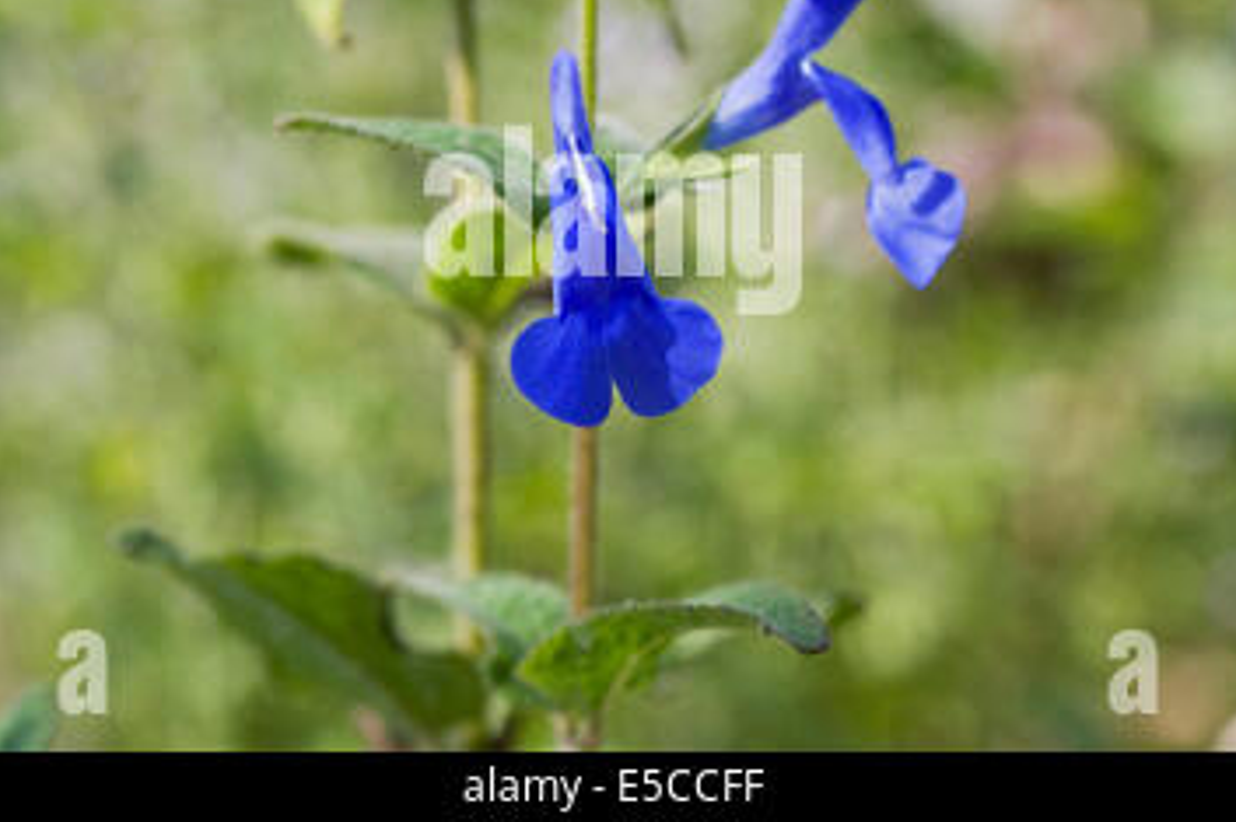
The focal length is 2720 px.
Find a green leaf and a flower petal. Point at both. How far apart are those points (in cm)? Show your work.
Green leaf: pixel (327, 631), depth ≈ 39.5 cm
Flower petal: pixel (835, 8), depth ≈ 36.7 cm
Gap in the image plane ≈ 11.3 cm
Depth gap = 39.5 - 36.7 = 2.8 cm
Distance = sqrt(gap in the image plane^2 + depth gap^2) = sqrt(11.3^2 + 2.8^2) = 11.6 cm
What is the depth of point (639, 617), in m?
0.346
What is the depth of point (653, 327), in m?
0.316
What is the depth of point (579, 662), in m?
0.356
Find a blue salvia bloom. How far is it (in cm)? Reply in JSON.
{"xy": [859, 113], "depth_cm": 34.1}
